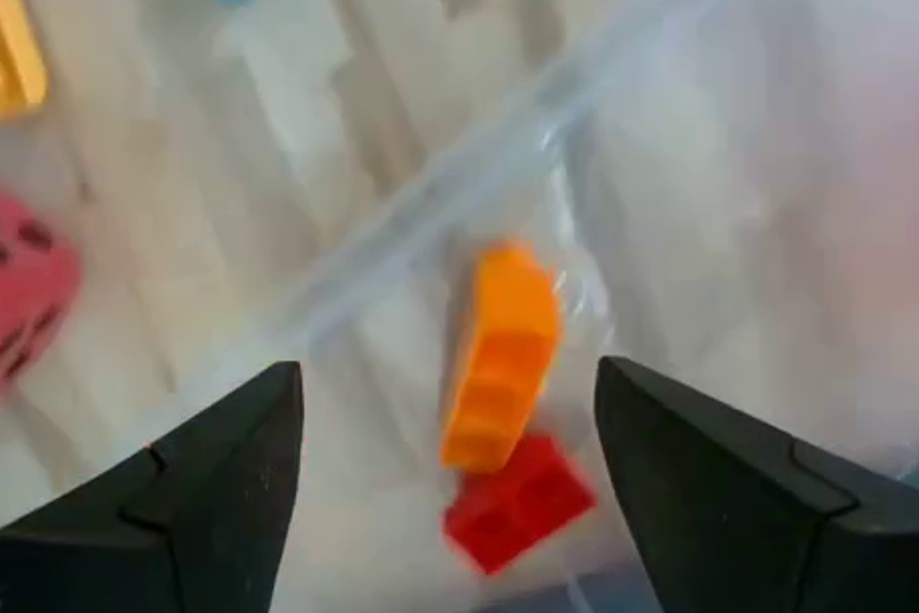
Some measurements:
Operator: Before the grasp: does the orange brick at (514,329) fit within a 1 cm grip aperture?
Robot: No.
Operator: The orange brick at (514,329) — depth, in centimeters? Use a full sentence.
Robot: Measured from the camera, the orange brick at (514,329) is 24.2 cm away.
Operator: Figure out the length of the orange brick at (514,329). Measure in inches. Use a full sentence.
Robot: The longest side of the orange brick at (514,329) is approximately 4.0 in.
